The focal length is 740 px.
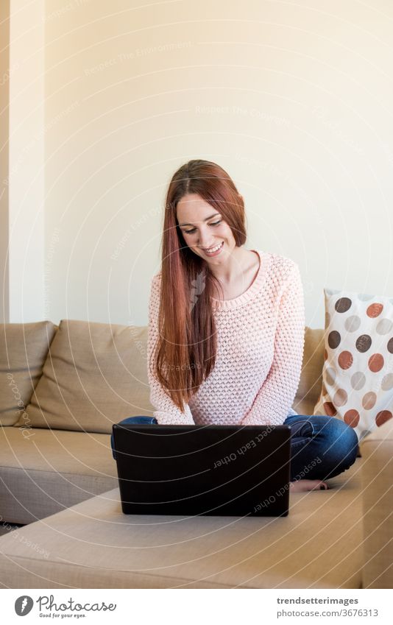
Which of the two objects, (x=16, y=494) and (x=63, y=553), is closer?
(x=63, y=553)

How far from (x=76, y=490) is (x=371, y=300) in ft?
3.44

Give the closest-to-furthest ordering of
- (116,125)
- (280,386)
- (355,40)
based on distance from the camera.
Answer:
1. (280,386)
2. (355,40)
3. (116,125)

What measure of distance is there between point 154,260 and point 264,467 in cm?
173

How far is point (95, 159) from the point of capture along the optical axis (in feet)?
10.6

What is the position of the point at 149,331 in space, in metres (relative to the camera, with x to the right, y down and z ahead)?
(-0.13, 0.05, 2.05)

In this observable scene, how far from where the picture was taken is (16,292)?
11.0 ft

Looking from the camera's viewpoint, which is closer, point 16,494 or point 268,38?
point 16,494

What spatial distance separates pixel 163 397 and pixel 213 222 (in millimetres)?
477

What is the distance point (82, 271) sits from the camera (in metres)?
3.29

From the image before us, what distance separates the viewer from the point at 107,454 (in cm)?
229

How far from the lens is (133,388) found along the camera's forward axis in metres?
2.62

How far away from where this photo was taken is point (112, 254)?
3197 millimetres

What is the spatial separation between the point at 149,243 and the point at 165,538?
186 centimetres

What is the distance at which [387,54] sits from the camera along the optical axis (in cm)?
260

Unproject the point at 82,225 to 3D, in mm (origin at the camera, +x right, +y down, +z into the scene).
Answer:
(-500, -382, 3252)

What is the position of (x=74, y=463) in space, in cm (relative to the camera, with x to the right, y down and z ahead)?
(-36, 45, 220)

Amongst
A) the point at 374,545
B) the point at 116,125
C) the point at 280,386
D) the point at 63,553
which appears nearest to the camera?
the point at 374,545

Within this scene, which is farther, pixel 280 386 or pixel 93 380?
pixel 93 380

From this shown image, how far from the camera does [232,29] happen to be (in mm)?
2873

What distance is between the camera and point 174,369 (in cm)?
196

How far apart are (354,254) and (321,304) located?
0.23 metres

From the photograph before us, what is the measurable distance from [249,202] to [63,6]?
4.36ft
